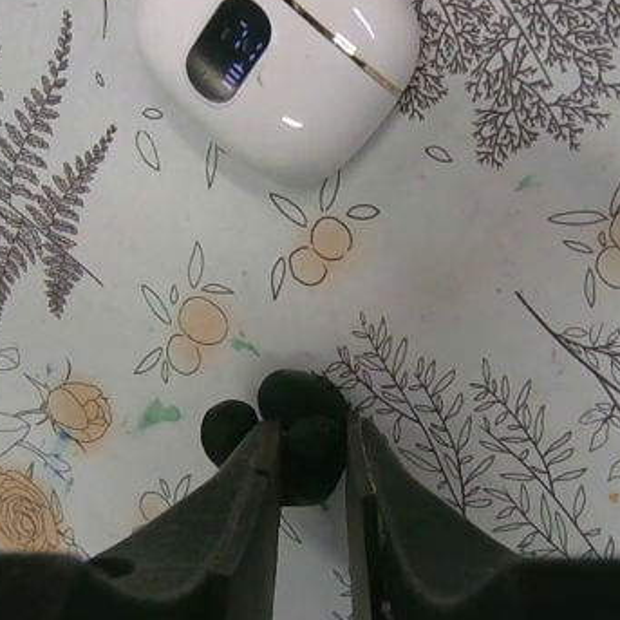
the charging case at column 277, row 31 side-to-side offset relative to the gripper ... Left: 0.6 cm.
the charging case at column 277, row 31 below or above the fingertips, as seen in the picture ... Above.
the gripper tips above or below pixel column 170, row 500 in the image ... Above.
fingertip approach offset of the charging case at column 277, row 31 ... 4.1 cm.
